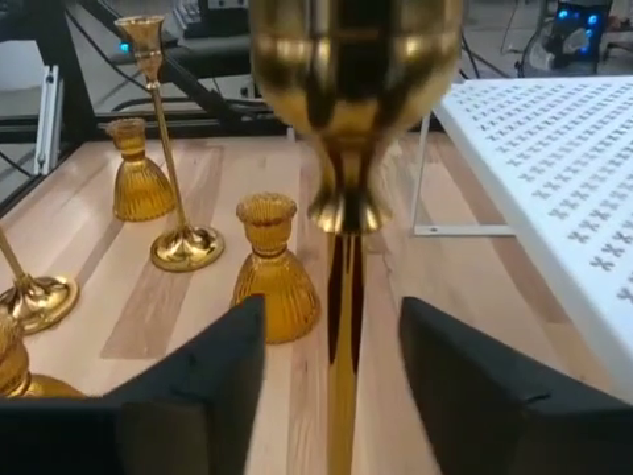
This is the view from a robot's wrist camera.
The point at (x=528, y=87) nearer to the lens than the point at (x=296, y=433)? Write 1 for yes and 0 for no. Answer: 0
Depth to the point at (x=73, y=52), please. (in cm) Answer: roughly 55.2 centimeters
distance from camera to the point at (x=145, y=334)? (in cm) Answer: roughly 30.2 centimeters
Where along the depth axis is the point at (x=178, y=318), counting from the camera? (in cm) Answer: roughly 31.6 centimeters
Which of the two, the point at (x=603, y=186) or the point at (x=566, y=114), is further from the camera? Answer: the point at (x=566, y=114)
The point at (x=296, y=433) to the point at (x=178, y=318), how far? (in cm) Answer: roughly 12.8 centimeters
